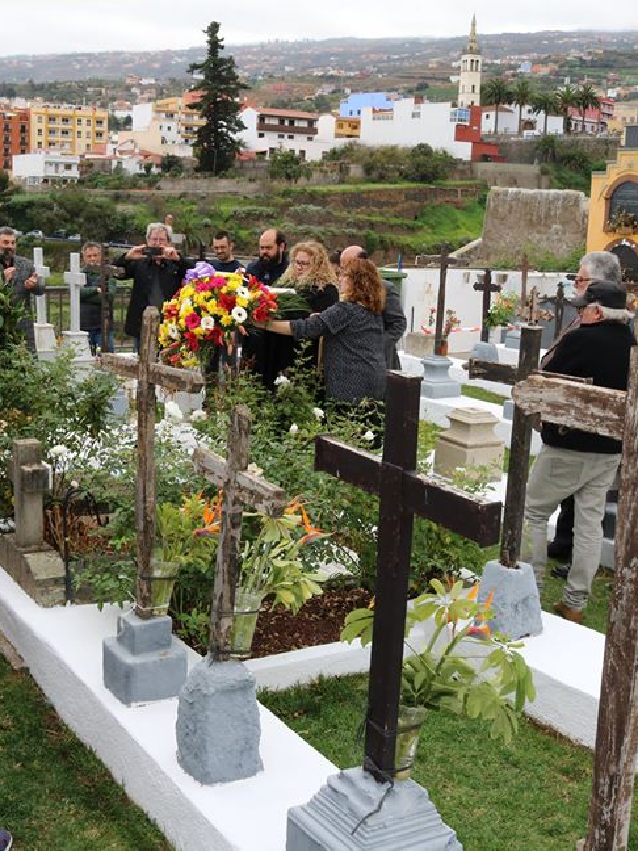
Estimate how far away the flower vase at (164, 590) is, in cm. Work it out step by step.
Edge pixels: (166, 560), (162, 615)
Real size ≈ 21.5 cm
Apparent size = √((166 − 162)² + (615 − 560)²) = 55 px
Focal length ≈ 1090 px
Distance = focal length × real size / apparent size = 1090 × 21.5 / 55 = 426.1 cm
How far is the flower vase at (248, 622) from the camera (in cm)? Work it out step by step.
Edge pixels: (251, 589), (238, 656)
Real size ≈ 23.4 cm
Apparent size = √((251 − 238)² + (656 − 589)²) = 68 px
Distance = focal length × real size / apparent size = 1090 × 23.4 / 68 = 375.1 cm
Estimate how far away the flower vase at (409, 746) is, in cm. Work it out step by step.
Edge pixels: (414, 706), (401, 778)
Real size ≈ 20.0 cm
Apparent size = √((414 − 401)² + (778 − 706)²) = 73 px
Distance = focal length × real size / apparent size = 1090 × 20.0 / 73 = 298.6 cm
